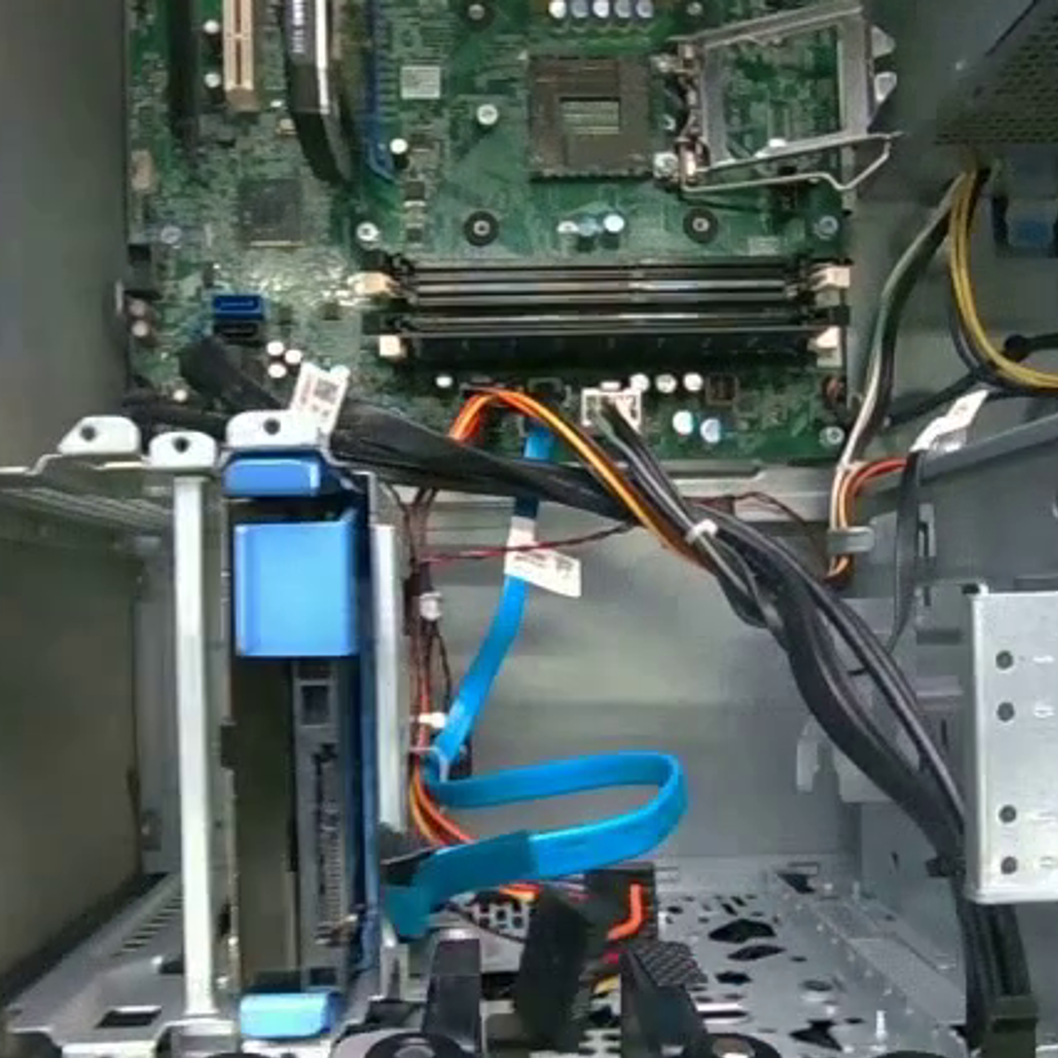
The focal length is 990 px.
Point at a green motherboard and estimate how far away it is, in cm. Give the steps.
Pixel: (512, 122)
Opposite edges: (132, 232), (845, 232)
Apparent size = 845 - 132 = 713 px
True size ≈ 24.3 cm
Distance = focal length · true size / apparent size = 990 · 24.3 / 713 = 33.7 cm
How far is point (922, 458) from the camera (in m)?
0.271
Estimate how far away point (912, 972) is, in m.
0.257
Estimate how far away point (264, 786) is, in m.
0.199
